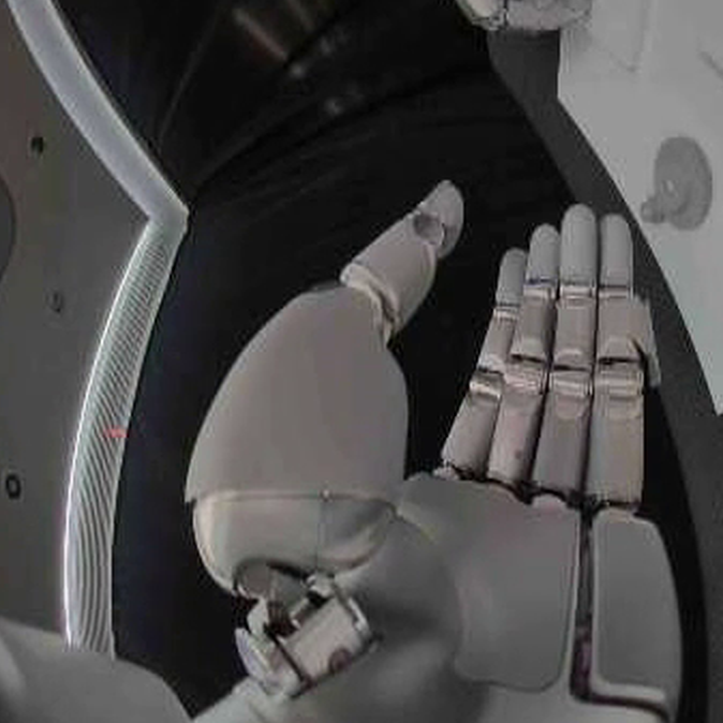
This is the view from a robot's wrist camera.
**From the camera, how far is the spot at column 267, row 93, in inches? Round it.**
Around 50 inches.

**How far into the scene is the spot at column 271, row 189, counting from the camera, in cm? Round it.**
Around 154 centimetres.

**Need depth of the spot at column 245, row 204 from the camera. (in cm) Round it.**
Around 163 centimetres.

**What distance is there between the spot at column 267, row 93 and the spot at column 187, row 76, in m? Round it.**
Around 0.47 metres.

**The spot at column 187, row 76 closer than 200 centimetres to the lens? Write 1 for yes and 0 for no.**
1

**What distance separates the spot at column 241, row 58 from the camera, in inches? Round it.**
Around 43 inches.

